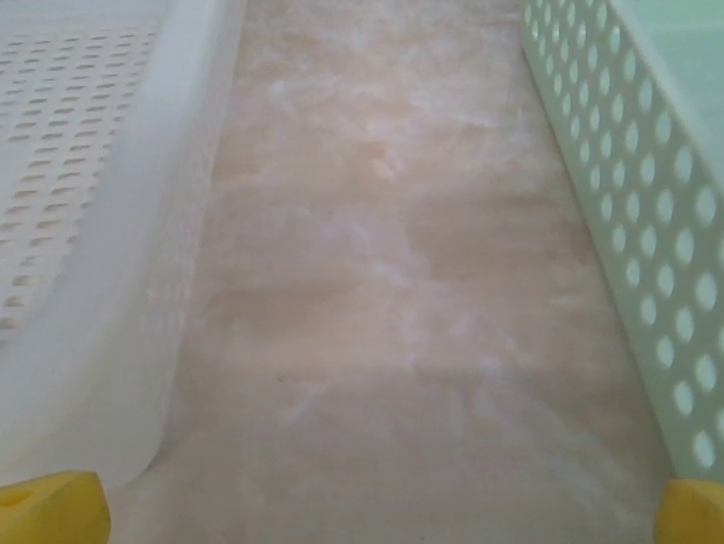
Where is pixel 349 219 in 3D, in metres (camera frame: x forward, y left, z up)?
(0.222, 0.005, 0.020)

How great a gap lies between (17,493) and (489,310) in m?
0.147

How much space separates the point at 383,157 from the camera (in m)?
0.244

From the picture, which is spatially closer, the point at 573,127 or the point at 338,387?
the point at 338,387

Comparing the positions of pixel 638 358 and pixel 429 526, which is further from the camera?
pixel 638 358

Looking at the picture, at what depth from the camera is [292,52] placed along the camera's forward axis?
29.8cm

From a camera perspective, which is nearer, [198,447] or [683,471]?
[683,471]

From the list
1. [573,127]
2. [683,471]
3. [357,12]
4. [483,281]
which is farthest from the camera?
[357,12]

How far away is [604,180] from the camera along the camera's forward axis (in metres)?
0.190

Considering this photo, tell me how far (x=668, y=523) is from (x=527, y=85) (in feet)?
0.742

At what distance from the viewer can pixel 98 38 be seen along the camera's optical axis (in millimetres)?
319

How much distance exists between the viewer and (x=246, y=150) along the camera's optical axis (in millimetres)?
253

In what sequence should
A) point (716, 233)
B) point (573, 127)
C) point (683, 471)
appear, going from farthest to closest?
point (573, 127), point (683, 471), point (716, 233)

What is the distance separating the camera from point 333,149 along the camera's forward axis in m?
0.250

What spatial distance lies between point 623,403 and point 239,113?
0.683ft

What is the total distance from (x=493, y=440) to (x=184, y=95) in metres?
0.136

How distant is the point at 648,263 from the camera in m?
0.161

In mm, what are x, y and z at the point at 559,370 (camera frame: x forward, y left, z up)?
(175, -64, -32)

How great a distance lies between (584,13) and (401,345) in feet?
0.439

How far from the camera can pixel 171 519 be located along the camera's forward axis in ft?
0.507

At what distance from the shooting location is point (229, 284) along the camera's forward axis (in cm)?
20.6

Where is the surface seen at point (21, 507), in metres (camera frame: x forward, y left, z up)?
(0.076, 0.047, -0.033)

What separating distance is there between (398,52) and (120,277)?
215 mm
